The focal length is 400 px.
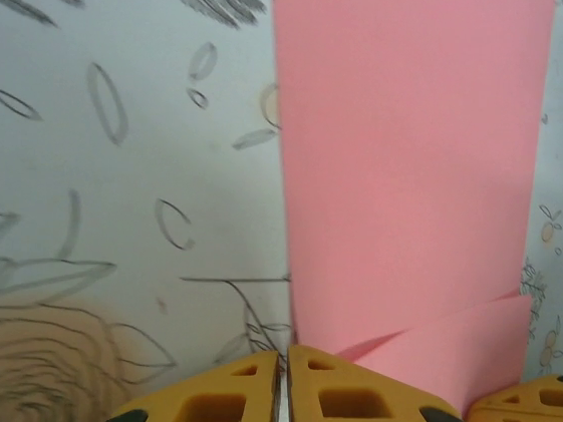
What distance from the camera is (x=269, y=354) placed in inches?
3.36

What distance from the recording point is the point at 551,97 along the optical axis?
0.147 meters

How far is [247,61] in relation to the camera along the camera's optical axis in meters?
0.081

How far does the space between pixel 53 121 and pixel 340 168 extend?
6.2cm

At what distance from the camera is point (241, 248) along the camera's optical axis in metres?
0.085

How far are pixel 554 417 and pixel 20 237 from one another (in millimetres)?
161

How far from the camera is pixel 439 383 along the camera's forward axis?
0.131 m

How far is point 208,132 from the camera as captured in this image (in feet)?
0.257

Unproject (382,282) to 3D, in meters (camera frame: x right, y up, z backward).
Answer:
(0.028, -0.020, -0.111)

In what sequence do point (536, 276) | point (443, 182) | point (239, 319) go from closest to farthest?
1. point (239, 319)
2. point (443, 182)
3. point (536, 276)

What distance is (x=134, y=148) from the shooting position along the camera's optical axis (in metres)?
0.071

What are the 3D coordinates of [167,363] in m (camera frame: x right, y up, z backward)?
(-0.023, -0.031, -0.079)

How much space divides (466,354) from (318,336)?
0.227ft

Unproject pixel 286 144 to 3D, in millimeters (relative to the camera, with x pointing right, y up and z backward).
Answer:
(1, 15, -88)

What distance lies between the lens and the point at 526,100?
138 millimetres

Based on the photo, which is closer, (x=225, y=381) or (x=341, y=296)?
(x=225, y=381)

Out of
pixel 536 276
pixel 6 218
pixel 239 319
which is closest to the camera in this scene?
pixel 6 218

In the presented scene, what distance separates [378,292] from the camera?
0.110 m

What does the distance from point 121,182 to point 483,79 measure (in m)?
0.111

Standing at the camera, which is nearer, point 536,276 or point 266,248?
point 266,248

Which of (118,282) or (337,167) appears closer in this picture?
(118,282)

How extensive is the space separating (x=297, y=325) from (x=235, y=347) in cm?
1.7

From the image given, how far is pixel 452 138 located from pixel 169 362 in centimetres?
9.9
